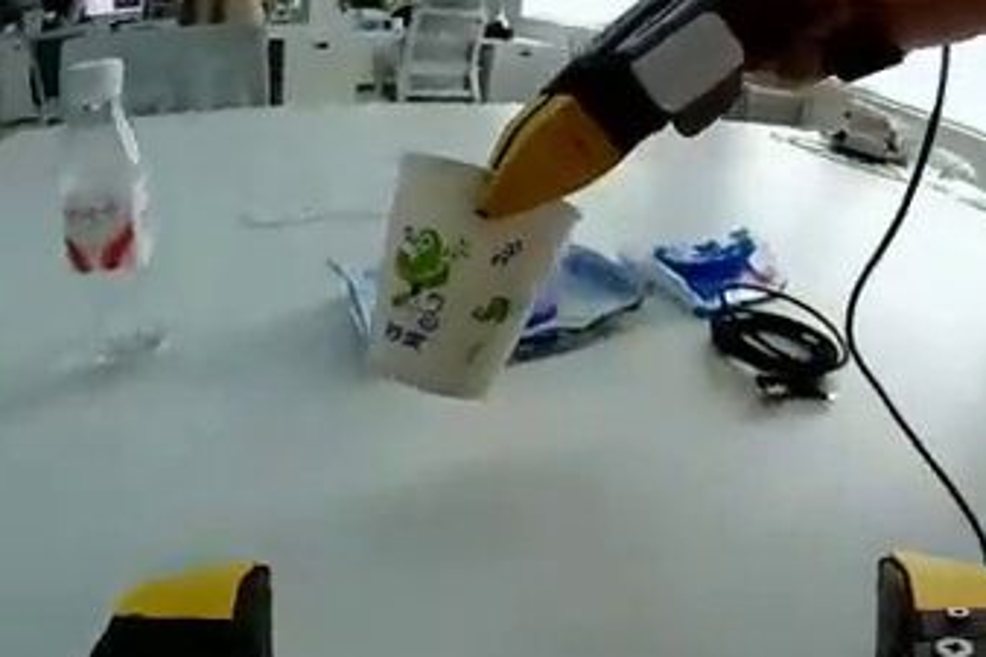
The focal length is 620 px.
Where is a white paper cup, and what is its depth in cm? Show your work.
Position in the image: (465, 284)
Edges: (379, 258), (533, 302)
Size in the image = √((533 − 379)² + (302 − 258)²) = 160 px
Physical size ≈ 5.9 cm
Depth = focal length × physical size / size in the image = 620 × 5.9 / 160 = 22.9 cm
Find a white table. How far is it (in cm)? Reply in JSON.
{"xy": [587, 567], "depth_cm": 24.0}
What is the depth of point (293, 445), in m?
0.274
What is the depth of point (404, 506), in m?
0.254
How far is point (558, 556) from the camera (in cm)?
24.5
